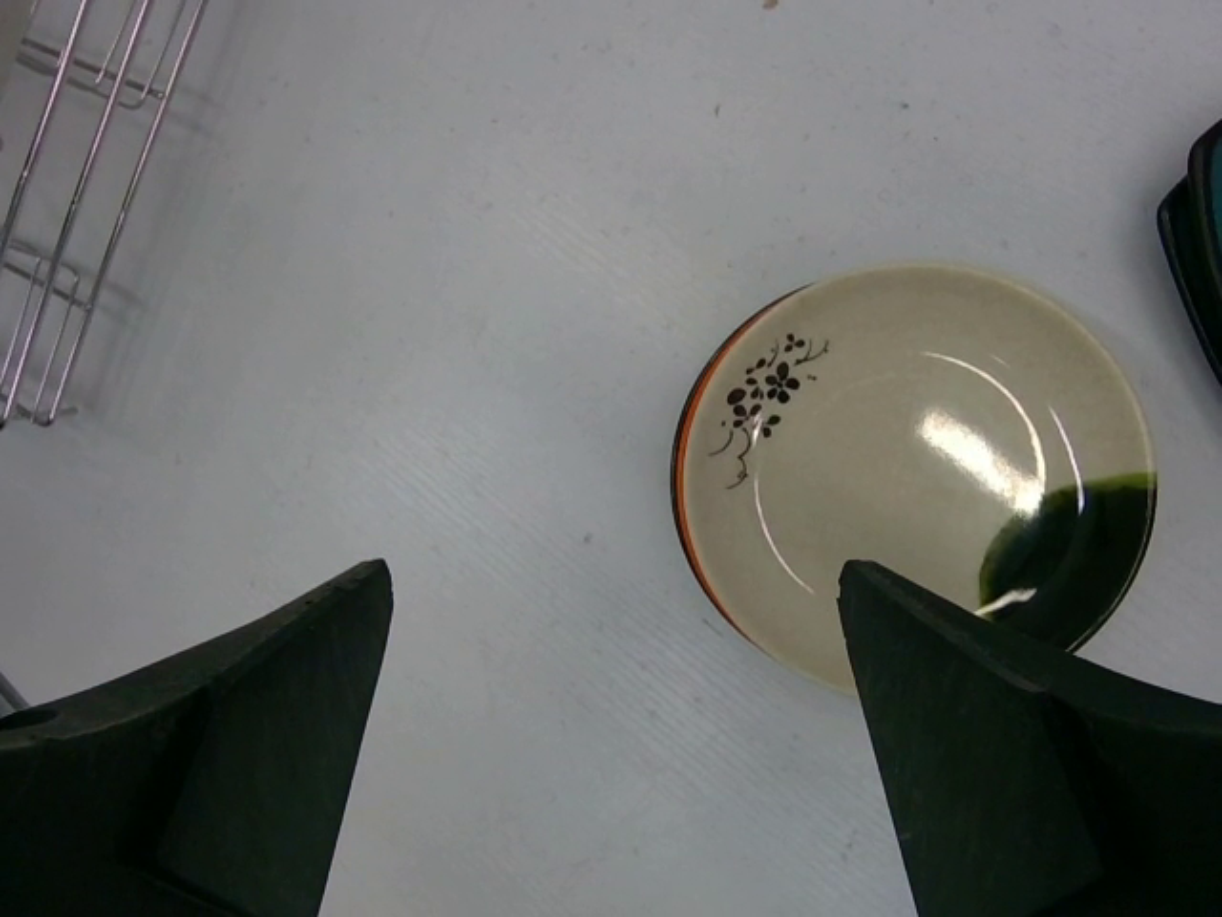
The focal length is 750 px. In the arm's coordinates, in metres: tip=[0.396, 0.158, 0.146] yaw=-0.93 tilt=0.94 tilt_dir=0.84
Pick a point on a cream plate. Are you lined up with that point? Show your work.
Cream plate: at (919, 419)
Where the gripper would land if lowered straight down: (712, 550)
Gap right in the picture ≈ 0.075 m
Gap up in the picture ≈ 0.047 m
Picture right, in the arm's axes = (cos(yaw), sin(yaw)) = (cos(-0.93), sin(-0.93)) = (0.598, -0.802)
Picture up, in the arm's axes = (-sin(yaw), cos(yaw)) = (0.802, 0.598)
Move = gap right × picture right + gap up × picture up = 0.075 × (0.598, -0.802) + 0.047 × (0.802, 0.598) = (0.083, -0.032) m
Goal = tip + move = (0.396, 0.158) + (0.083, -0.032) = (0.479, 0.126) m
Distance to move = √(0.083² + (-0.032)²) = 0.089 m
Lined up (within 0.02 m)? 0.089 ≥ 0.02, so no
